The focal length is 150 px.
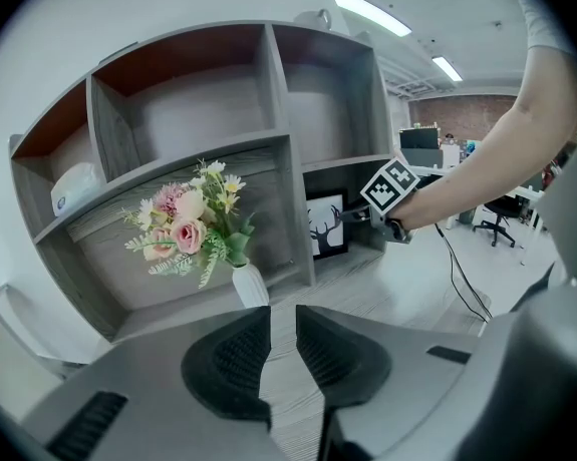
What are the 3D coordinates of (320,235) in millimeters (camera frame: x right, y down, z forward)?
(94, 13, 438)

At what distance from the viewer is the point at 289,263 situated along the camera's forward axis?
46.0 cm

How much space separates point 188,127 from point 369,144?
0.44m

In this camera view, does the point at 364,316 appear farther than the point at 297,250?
No

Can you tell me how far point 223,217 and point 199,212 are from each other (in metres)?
0.05

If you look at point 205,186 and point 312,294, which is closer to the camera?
point 205,186

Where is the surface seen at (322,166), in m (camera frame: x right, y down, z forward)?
(0.061, -0.114, 0.257)

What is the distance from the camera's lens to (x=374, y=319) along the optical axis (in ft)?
0.82

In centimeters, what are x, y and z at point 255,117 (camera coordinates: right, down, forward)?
(-7.4, -25.7, 29.2)

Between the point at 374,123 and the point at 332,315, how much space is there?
43.2cm

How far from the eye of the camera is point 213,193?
0.18 m

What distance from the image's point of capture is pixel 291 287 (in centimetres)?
37.5

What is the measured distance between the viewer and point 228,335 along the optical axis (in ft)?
0.21

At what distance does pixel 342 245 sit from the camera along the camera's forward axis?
459 millimetres

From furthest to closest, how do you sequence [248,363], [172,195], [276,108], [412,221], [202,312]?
[202,312] → [412,221] → [276,108] → [172,195] → [248,363]

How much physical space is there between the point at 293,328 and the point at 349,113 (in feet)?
1.85

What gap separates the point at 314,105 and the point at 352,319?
1.480ft

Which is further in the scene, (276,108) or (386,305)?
(386,305)

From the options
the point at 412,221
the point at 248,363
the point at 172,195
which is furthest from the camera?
the point at 412,221

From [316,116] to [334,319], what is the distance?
0.44 m

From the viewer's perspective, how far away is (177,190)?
0.18 m

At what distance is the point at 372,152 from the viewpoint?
0.35 m

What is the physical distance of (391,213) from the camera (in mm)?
269
